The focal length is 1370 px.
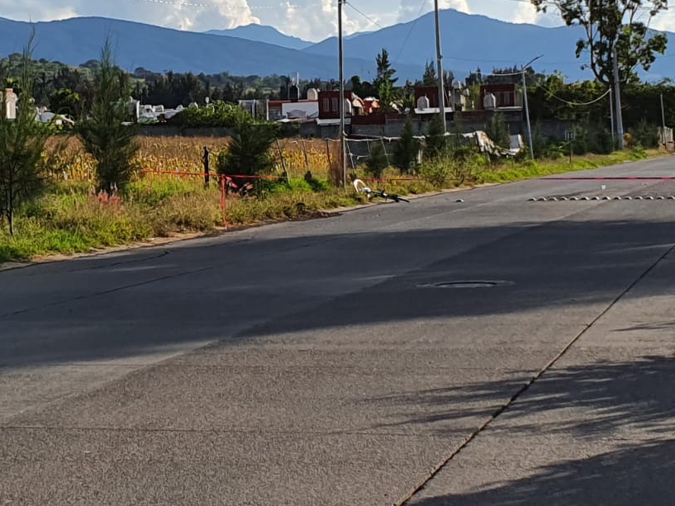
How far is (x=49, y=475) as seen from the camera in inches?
273

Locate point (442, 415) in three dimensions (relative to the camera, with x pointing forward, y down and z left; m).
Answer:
(8.55, 0.99, -0.64)

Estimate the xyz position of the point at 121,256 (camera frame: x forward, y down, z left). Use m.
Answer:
(22.27, 0.06, 3.51)

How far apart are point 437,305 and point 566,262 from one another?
17.4 feet

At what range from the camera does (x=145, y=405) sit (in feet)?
29.1

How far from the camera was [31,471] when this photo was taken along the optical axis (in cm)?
703

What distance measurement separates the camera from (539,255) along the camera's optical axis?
20.4 metres

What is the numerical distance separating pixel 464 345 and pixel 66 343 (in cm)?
340

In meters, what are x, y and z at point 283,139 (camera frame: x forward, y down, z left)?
(63.57, -5.25, 2.49)

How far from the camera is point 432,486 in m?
6.78

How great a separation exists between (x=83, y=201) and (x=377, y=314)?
1407 centimetres

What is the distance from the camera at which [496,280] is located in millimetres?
16896

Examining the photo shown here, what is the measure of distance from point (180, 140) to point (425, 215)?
25.0 m

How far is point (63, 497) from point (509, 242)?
16.9 m

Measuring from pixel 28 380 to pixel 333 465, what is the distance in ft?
11.4

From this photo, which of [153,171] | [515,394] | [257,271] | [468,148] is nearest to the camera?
[515,394]

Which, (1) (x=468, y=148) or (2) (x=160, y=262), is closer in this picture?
(2) (x=160, y=262)

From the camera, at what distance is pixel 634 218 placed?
1134 inches

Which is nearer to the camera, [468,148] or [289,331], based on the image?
[289,331]

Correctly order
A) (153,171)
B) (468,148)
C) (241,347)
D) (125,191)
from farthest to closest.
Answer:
(468,148)
(153,171)
(125,191)
(241,347)

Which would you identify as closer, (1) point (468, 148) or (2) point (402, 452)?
(2) point (402, 452)

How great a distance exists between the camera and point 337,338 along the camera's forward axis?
12.0 m

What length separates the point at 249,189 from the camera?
3508 centimetres
